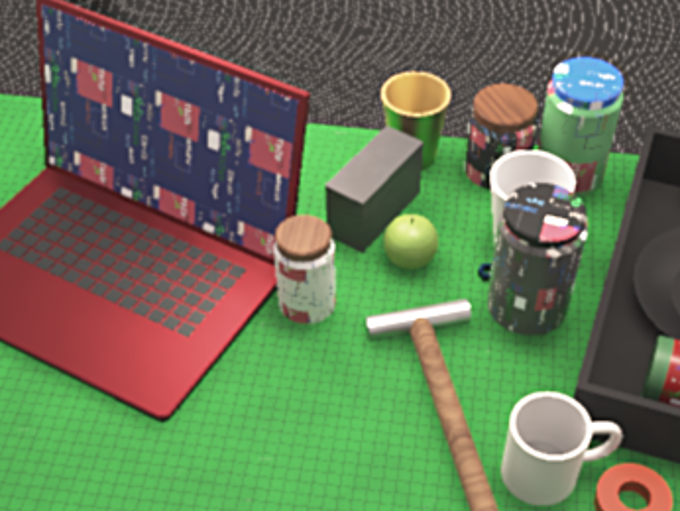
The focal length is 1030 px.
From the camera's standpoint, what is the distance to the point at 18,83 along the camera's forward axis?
2.760 m

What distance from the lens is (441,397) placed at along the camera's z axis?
3.315 feet

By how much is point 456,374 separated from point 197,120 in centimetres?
38.3

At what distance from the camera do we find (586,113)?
1139 millimetres

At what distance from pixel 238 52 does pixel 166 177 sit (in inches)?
68.14

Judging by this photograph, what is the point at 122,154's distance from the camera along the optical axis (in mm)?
1193

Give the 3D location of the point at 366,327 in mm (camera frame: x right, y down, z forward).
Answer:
(28, 76, 1090)

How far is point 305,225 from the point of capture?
3.456 ft

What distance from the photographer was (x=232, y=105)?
1.084 metres

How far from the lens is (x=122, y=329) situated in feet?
3.585

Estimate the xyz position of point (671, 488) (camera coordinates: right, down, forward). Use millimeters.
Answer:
(318, 223, 962)

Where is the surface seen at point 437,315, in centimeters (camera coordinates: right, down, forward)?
(10.2, 6.3, 108.3)

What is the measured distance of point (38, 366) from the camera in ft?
3.530

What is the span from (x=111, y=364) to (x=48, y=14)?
0.392 metres

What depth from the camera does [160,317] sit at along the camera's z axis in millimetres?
1102

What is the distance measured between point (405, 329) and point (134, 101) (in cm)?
38.6

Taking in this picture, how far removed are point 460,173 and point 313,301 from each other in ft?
0.978
